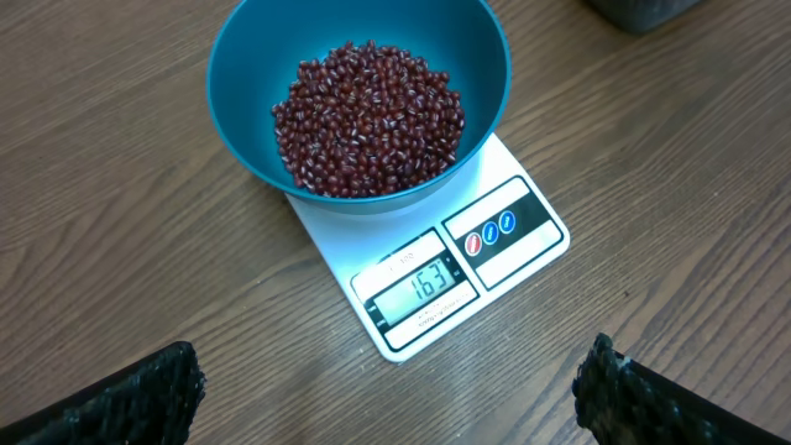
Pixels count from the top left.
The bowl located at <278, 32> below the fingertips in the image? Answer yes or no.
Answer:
No.
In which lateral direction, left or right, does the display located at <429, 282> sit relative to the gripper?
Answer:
Hmm, right.
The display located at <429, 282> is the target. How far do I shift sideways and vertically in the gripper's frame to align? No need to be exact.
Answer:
The gripper should go 1 inch to the right and 3 inches down.
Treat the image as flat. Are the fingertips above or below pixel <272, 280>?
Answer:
The fingertips appear below pixel <272, 280> in the image.
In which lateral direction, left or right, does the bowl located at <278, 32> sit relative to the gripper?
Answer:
Hmm, left.
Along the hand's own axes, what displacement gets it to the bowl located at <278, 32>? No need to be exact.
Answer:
Using the gripper's own axes, the move from the fingertips to the bowl located at <278, 32> is 3 inches left, 3 inches up and 9 inches forward.
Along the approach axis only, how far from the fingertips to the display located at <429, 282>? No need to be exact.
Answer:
Still 6 inches.
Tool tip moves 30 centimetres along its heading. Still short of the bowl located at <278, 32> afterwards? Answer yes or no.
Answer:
No
